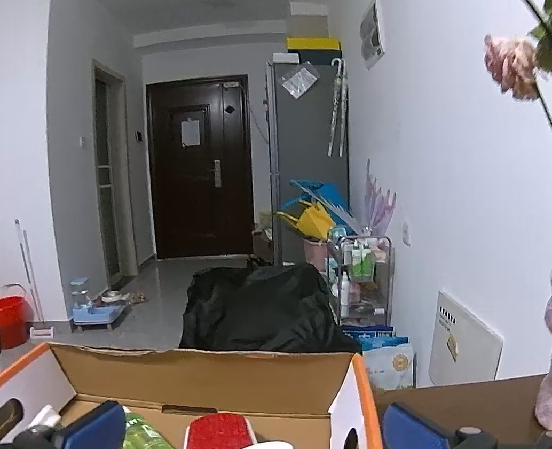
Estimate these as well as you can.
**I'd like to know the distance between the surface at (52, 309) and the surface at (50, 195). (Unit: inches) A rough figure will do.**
31

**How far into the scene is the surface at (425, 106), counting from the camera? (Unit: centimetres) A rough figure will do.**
137

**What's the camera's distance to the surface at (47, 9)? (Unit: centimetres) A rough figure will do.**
213

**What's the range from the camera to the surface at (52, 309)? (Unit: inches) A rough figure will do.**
94

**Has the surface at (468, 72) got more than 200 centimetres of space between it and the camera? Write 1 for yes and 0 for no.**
0

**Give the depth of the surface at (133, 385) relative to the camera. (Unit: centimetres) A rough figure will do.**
36

